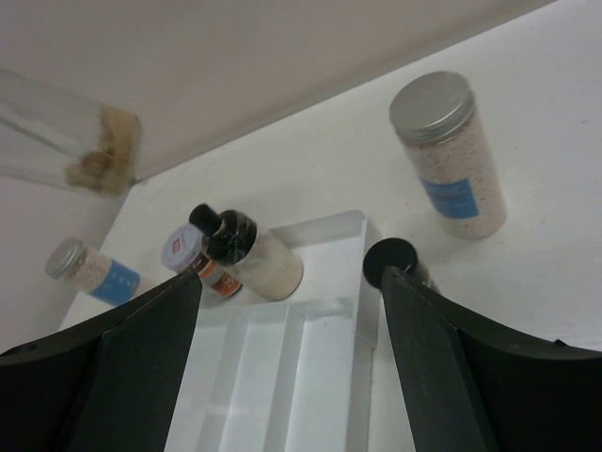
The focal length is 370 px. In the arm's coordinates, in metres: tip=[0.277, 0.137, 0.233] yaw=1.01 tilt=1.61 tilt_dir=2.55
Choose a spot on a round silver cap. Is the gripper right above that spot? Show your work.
Round silver cap: at (434, 105)
Spot straight below the gripper: (448, 410)
Error right in the image ≈ 0.077 m (measured in the arm's xy plane; from this camera angle, the point appears left of the landing spot)
Error up in the image ≈ 0.148 m
Image right, in the arm's axes = (cos(yaw), sin(yaw)) = (cos(1.01), sin(1.01)) = (0.532, 0.847)
Image up, in the arm's axes = (-sin(yaw), cos(yaw)) = (-0.847, 0.532)
Move = error right * image right + error up * image up = 0.077 * (0.532, 0.847) + 0.148 * (-0.847, 0.532) = (-0.084, 0.144) m
New position = tip + move = (0.277, 0.137) + (-0.084, 0.144) = (0.193, 0.281) m
Length of the move = sqrt((-0.084)^2 + 0.144^2) = 0.167 m
Lined up (within 0.02 m)? 0.167 >= 0.02, so no
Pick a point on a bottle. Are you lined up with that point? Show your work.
Bottle: at (245, 249)
Spot straight below the gripper: (448, 410)
Error right in the image ≈ -0.132 m
Error up in the image ≈ 0.151 m
Image right, in the arm's axes = (cos(yaw), sin(yaw)) = (cos(1.01), sin(1.01)) = (0.532, 0.847)
Image up, in the arm's axes = (-sin(yaw), cos(yaw)) = (-0.847, 0.532)
Move = error right * image right + error up * image up = -0.132 * (0.532, 0.847) + 0.151 * (-0.847, 0.532) = (-0.198, -0.031) m
New position = tip + move = (0.277, 0.137) + (-0.198, -0.031) = (0.079, 0.106) m
Length of the move = sqrt((-0.198)^2 + (-0.031)^2) = 0.200 m
Lined up (within 0.02 m)? 0.200 >= 0.02, so no
